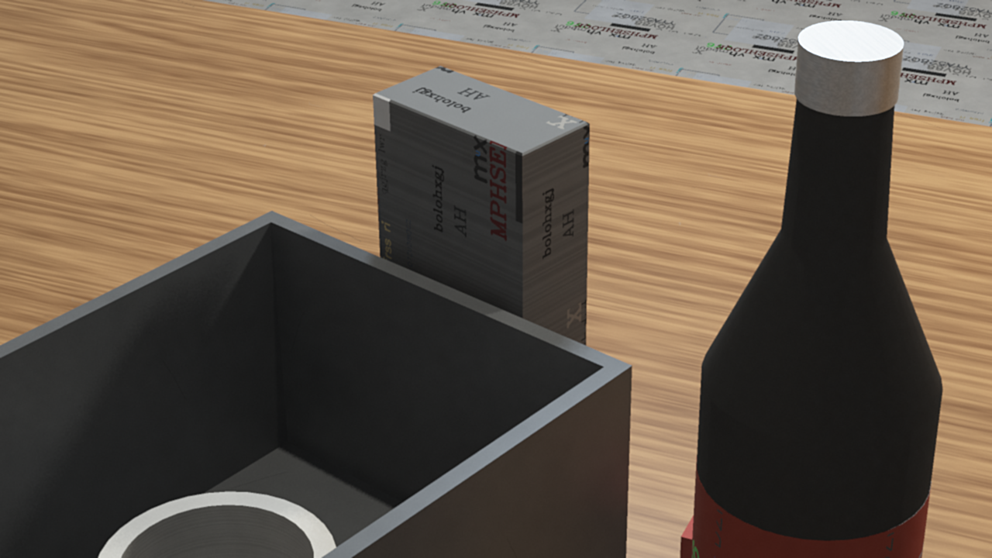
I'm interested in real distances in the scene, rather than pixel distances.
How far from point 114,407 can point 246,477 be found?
9.3cm

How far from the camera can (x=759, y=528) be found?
1.983 feet

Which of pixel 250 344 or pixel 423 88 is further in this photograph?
pixel 250 344

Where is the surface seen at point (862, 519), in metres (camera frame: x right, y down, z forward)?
(0.113, 0.074, 0.597)

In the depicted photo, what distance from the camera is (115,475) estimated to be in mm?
823

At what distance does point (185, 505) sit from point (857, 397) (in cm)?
31.5

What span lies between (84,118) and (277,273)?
41.2 centimetres

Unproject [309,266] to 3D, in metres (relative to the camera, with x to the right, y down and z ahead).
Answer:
(-0.081, -0.005, 0.842)

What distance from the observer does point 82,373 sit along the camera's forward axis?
0.789 metres

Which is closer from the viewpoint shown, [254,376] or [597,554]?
[597,554]

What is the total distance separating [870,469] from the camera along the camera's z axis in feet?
1.927

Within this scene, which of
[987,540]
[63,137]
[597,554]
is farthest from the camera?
[63,137]

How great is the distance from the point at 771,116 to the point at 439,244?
18.28 inches

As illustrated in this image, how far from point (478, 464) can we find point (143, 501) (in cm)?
21.6

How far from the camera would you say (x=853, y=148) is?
21.96 inches

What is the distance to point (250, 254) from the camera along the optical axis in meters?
0.844

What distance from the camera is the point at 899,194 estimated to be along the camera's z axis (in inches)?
44.25

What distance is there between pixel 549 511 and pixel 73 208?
1.596ft

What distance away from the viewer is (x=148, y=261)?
3.488ft

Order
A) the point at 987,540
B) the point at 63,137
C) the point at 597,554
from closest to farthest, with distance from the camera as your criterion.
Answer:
the point at 597,554, the point at 987,540, the point at 63,137

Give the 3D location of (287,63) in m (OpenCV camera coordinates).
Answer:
(-0.140, -0.145, 1.298)

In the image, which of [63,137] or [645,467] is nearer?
[645,467]

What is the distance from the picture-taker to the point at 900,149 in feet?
3.858
